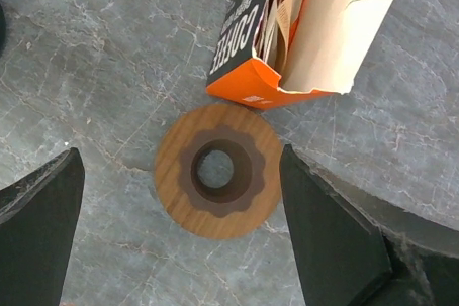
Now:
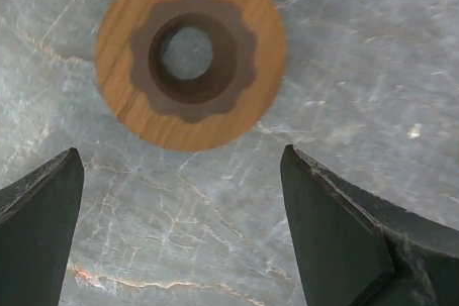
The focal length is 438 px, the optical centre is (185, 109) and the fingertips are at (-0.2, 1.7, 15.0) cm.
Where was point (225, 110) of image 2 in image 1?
[243, 209]
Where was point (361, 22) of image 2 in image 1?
[339, 151]
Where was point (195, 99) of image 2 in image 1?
[221, 200]
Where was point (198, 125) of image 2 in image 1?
[223, 219]
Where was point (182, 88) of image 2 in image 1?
[212, 193]
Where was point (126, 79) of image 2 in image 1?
[174, 183]
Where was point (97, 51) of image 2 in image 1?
[156, 162]
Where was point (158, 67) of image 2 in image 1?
[196, 176]
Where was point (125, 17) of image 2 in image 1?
[177, 140]
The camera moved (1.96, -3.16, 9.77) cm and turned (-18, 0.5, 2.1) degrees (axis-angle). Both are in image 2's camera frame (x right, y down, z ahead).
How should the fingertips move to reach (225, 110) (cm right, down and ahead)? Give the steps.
Same point in image 1: (243, 209)
Lens distortion: small
Corrected for the turn = (243, 209) rotated by (18, -0.5, -2.1) degrees = (239, 68)
Disparity in y = 68 - 110 = -42 px
Pixels from centre = 68 - 109 = -41 px
Depth = (focal length * move down - pixels from centre * move ahead) / disparity = (438 * (-3.16) - (-41) * 9.77) / (-42) = (-1384.08 - (-400.57)) / (-42) = -983.51 / (-42) = 23.4 cm
Right of the camera = (x - centre x) * depth / focal length = (225 - 185) * 23.4 / 438 = 2.1 cm
Down from the camera = (y - centre y) * depth / focal length = (110 - 109) * 23.4 / 438 = 0.1 cm
Offset = (right, down, depth) - fingertips = (2.1, 0.1, 23.4) - (-0.2, 1.7, 15.0) = (2.3, -1.6, 8.4) cm
Between the fingers? no
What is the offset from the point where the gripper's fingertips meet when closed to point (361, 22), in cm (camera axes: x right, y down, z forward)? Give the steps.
Same point in image 1: (339, 151)
Lens distortion: small
Corrected for the turn = (339, 151) rotated by (18, -0.5, -2.1) degrees = (337, 6)
Disparity in x = 337 - 361 = -24 px
Pixels from centre = 337 - 185 = 152 px
Depth = (focal length * move right - pixels from centre * move ahead) / disparity = (438 * 1.96 - 152 * 9.77) / (-24) = (858.48 - 1485.04) / (-24) = -626.56 / (-24) = 26.1 cm
Right of the camera = (x - centre x) * depth / focal length = (361 - 185) * 26.1 / 438 = 10.5 cm
Down from the camera = (y - centre y) * depth / focal length = (22 - 109) * 26.1 / 438 = -5.2 cm
Offset = (right, down, depth) - fingertips = (10.5, -5.2, 26.1) - (-0.2, 1.7, 15.0) = (10.7, -6.9, 11.1) cm
Between the fingers? no
